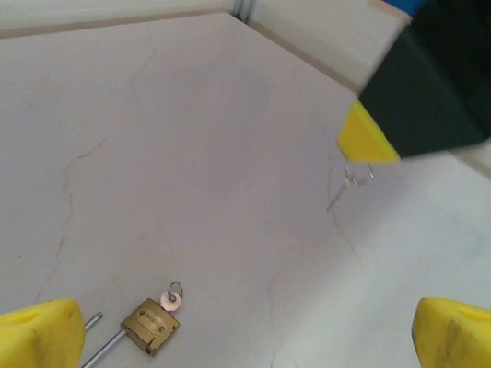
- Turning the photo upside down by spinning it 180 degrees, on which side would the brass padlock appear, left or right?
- right
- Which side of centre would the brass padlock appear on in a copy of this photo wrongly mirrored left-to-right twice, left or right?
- left
